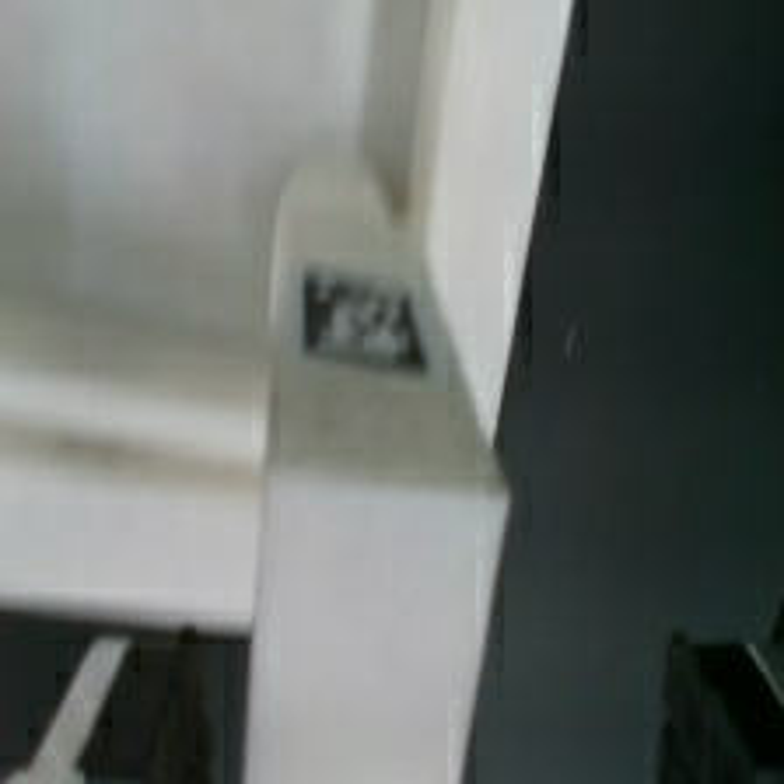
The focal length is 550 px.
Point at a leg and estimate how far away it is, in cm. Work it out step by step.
Location: (369, 456)
Edges: (268, 470), (502, 483)
Size in the image = sqrt((502 - 268)**2 + (483 - 470)**2) = 234 px
True size ~ 3.0 cm
Distance = focal length * true size / size in the image = 550 * 3.0 / 234 = 7.1 cm
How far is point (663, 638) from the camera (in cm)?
22.0
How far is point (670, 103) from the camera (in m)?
0.169
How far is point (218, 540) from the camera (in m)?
0.142
